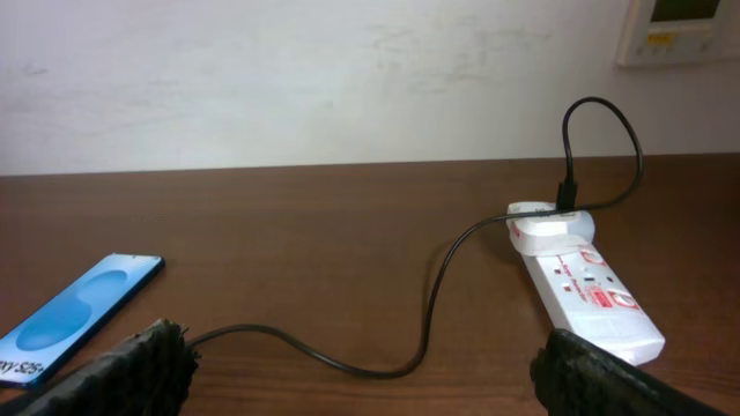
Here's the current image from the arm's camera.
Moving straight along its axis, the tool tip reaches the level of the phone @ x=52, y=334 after 17 centimetres.
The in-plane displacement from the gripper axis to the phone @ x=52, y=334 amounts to 27 centimetres to the left and 16 centimetres down.
